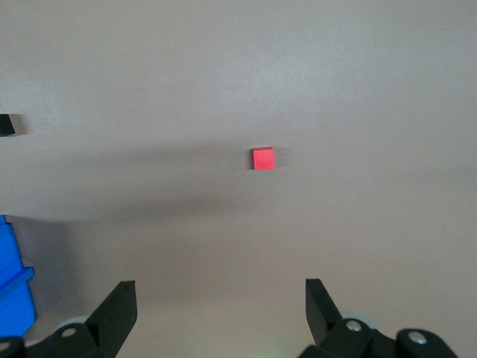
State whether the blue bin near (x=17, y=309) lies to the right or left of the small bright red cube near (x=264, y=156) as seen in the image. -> left
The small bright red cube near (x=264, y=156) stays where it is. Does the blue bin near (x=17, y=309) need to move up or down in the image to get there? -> up
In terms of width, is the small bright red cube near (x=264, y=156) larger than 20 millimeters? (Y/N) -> Y
